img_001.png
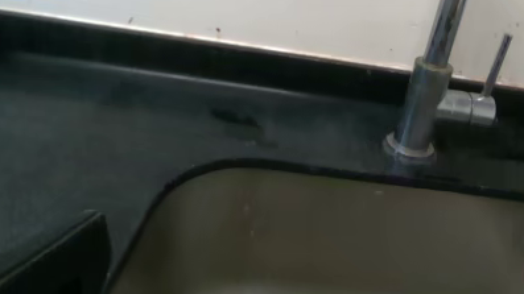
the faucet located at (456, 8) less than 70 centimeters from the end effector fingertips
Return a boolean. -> true
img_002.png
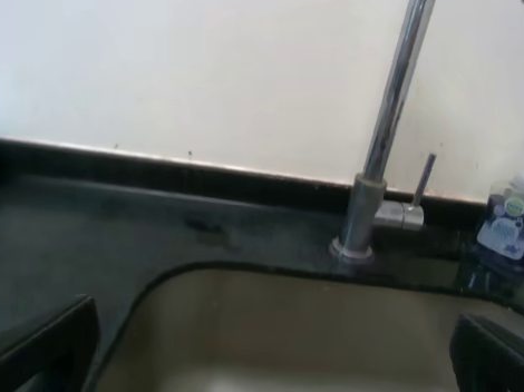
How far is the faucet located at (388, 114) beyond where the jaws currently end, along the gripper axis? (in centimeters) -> 29.8 centimeters
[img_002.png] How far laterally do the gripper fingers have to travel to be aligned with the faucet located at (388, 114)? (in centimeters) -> 10.9 centimeters right
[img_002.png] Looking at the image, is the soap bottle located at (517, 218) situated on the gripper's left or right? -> right
